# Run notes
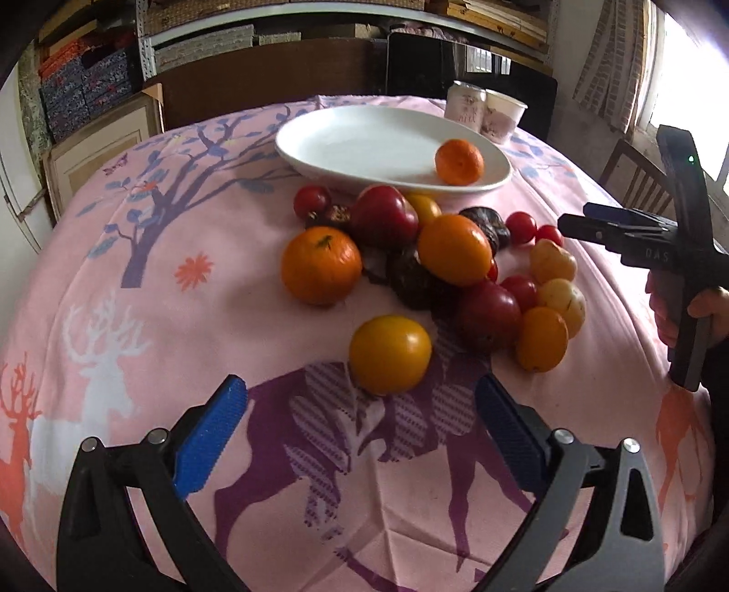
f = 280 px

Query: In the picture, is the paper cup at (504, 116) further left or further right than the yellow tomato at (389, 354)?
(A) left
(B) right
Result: B
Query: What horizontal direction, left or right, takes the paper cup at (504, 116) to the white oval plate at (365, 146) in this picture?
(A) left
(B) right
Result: A
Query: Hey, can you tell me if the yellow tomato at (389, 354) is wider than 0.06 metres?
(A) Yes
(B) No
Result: B
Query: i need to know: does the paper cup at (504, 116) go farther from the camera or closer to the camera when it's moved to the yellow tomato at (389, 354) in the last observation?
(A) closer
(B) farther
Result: A
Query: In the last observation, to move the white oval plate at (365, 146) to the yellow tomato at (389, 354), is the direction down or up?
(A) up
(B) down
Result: B
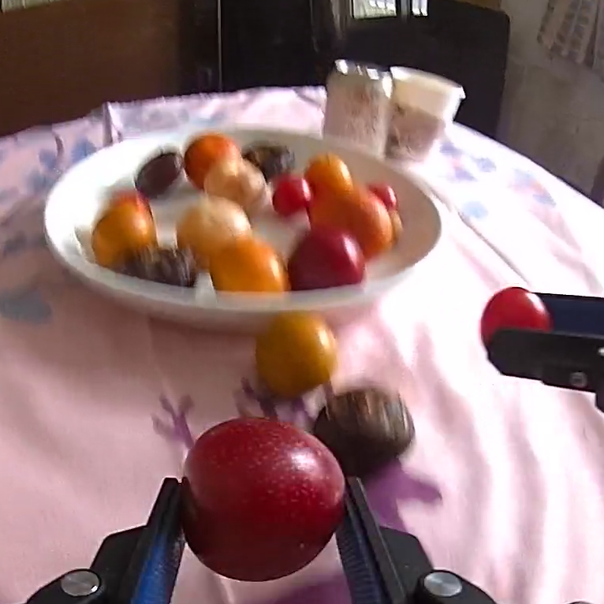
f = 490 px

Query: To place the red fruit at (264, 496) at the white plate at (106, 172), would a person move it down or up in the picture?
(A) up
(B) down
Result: A
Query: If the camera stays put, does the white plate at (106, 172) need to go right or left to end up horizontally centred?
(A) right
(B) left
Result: A
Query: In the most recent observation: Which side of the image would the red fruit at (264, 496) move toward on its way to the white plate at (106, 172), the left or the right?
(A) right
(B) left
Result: B
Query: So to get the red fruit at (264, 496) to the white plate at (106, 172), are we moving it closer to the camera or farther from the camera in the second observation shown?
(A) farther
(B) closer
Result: A
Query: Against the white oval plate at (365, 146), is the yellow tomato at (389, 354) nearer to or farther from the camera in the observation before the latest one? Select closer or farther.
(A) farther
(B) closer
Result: B
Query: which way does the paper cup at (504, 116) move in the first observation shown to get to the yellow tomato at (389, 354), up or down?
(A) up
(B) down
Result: B
